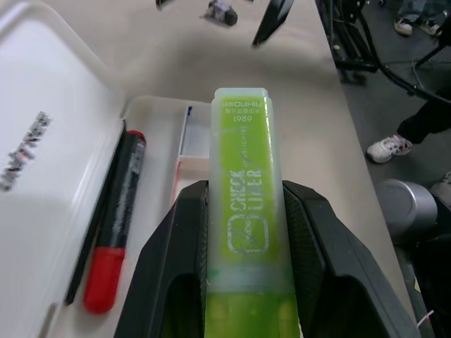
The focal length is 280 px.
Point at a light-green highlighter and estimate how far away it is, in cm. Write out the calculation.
Position in the image: (246, 211)
Edges: (209, 213), (285, 213)
Size in pixels = 285 - 209 = 76 px
Actual size ≈ 2.3 cm
Distance = focal length · actual size / size in pixels = 280 · 2.3 / 76 = 8.5 cm
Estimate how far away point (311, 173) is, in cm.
22.5
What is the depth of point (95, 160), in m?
0.18
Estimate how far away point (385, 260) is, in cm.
19.4
